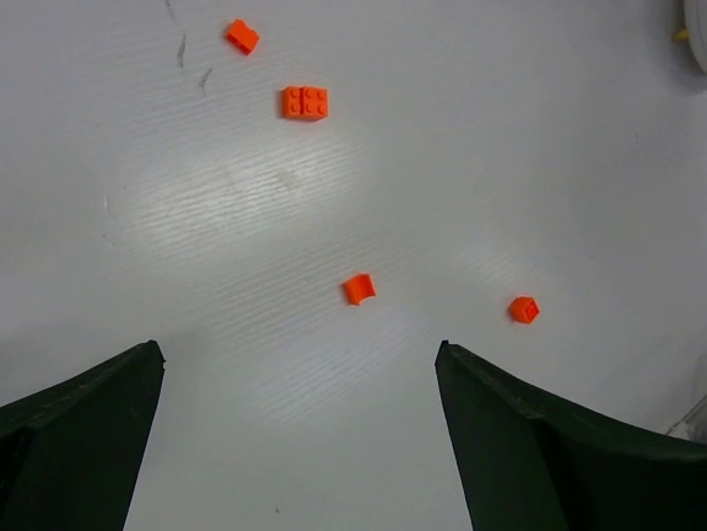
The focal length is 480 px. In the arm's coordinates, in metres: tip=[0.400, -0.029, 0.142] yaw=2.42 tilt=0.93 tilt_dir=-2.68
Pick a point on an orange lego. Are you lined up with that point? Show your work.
Orange lego: at (244, 37)
Spot straight below the gripper: (198, 323)
Offset right in the picture ~ 0.026 m
Offset up in the picture ~ 0.157 m
Picture right, in the arm's axes = (cos(yaw), sin(yaw)) = (cos(2.42), sin(2.42)) = (-0.751, 0.661)
Picture up, in the arm's axes = (-sin(yaw), cos(yaw)) = (-0.661, -0.751)
Move = offset right * picture right + offset up * picture up = 0.026 * (-0.751, 0.661) + 0.157 * (-0.661, -0.751) = (-0.123, -0.101) m
Target = tip + move = (0.400, -0.029) + (-0.123, -0.101) = (0.277, -0.130) m
Length of the move = sqrt((-0.123)**2 + (-0.101)**2) = 0.159 m
Lined up (within 0.02 m)? 0.159 >= 0.02, so no
